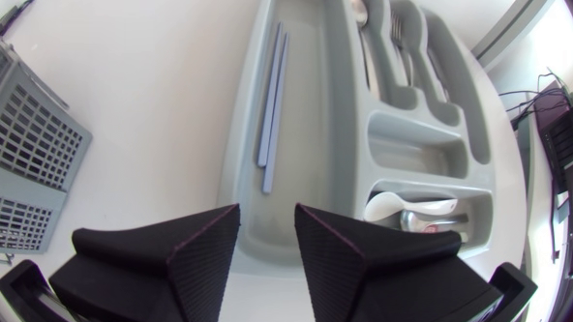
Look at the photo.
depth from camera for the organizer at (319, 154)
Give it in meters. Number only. 0.177
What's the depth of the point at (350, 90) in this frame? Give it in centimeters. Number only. 15.3
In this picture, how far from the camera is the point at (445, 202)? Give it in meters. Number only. 0.162
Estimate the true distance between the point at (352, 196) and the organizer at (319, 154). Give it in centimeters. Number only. 5.6
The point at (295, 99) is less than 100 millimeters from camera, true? Nope.
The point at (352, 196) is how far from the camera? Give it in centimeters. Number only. 13.0
